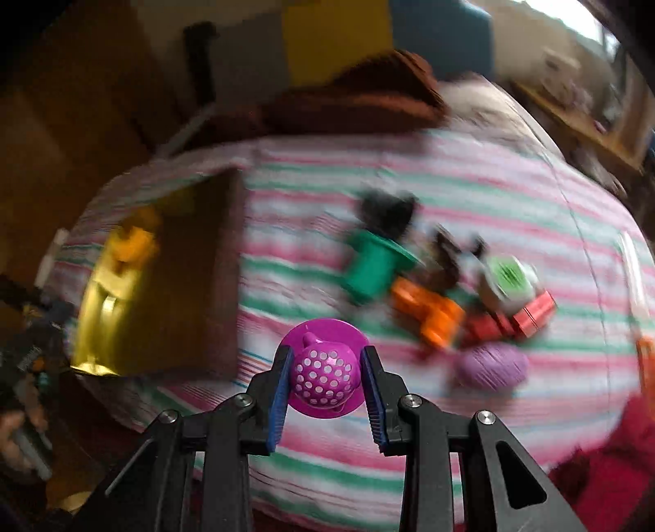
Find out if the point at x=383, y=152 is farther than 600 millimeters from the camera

No.

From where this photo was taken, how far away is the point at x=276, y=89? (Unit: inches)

29.5 inches.

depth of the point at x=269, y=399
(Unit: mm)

80 millimeters.

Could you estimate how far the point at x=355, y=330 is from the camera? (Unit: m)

0.123 meters.

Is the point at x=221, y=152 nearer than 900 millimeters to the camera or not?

Yes.

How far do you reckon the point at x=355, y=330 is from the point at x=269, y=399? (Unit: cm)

5.8 centimeters.

